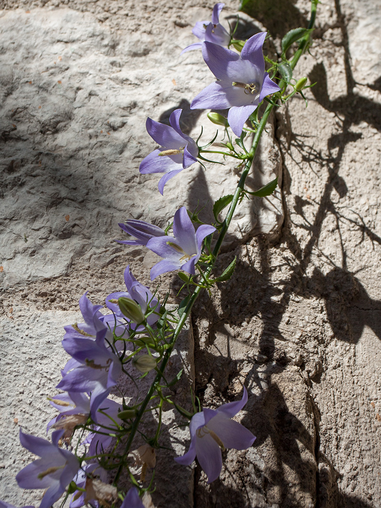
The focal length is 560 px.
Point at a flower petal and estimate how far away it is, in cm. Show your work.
Pixel: (209, 456)
Opposite edges: (201, 430), (215, 479)
Span in the image = √((215 - 201)² + (479 - 430)²) = 51 px
Real span ≈ 1.9 cm
Distance from the camera = focal length · real span / span in the image = 560 · 1.9 / 51 = 20.9 cm
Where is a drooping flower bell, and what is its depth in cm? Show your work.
Pixel: (236, 81)
Opposite edges: (229, 124), (253, 35)
Span in the image = √((253 - 229)² + (124 - 35)²) = 92 px
Real span ≈ 4.1 cm
Distance from the camera = focal length · real span / span in the image = 560 · 4.1 / 92 = 25.0 cm
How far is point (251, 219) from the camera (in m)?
0.283
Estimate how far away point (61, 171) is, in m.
0.294
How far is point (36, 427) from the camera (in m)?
0.242
